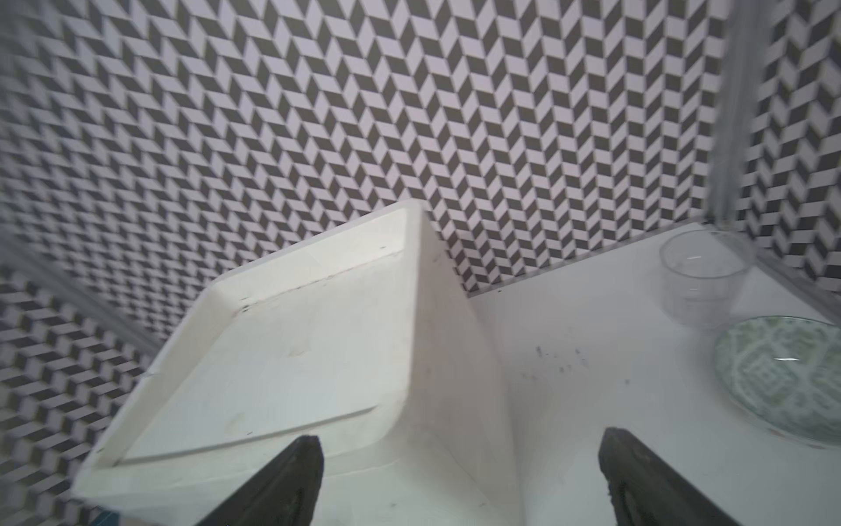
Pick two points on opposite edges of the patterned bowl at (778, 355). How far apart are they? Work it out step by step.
Physical size ≈ 11.1 cm
Edges: (777, 316), (777, 431)
Apparent size = 431 - 316 = 115 px
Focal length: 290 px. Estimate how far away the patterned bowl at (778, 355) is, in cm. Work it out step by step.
Distance = focal length * physical size / apparent size = 290 * 11.1 / 115 = 28.0 cm
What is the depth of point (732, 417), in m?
0.289
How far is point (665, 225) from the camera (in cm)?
51.5
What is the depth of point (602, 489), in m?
0.289
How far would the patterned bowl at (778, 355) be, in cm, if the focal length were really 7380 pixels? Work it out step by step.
Distance = focal length * physical size / apparent size = 7380 * 11.1 / 115 = 712.3 cm
